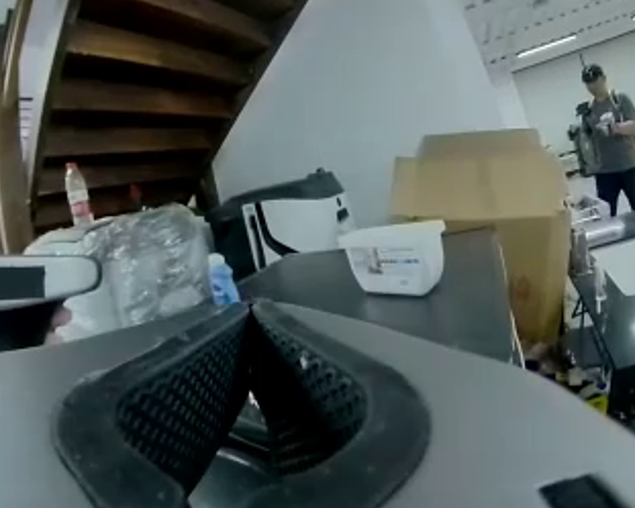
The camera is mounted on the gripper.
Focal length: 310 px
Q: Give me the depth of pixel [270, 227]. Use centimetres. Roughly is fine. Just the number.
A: 140
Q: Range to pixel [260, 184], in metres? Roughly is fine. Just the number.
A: 1.99
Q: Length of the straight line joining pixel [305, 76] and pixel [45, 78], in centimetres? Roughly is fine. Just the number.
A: 138
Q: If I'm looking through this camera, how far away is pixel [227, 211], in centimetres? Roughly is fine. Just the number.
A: 149
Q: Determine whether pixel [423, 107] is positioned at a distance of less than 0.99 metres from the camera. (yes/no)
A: no
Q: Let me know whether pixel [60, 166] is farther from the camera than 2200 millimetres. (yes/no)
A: no
